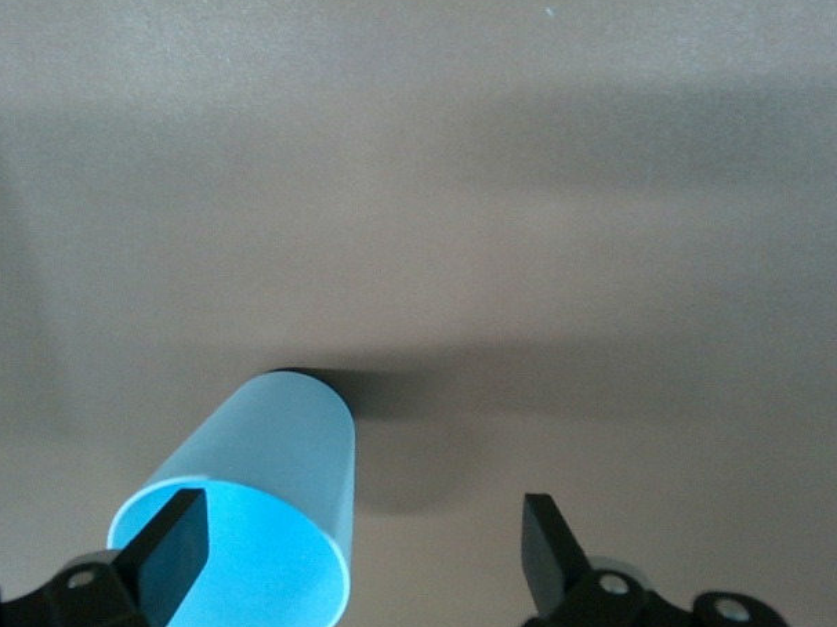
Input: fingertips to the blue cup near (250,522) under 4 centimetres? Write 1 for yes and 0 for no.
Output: 0
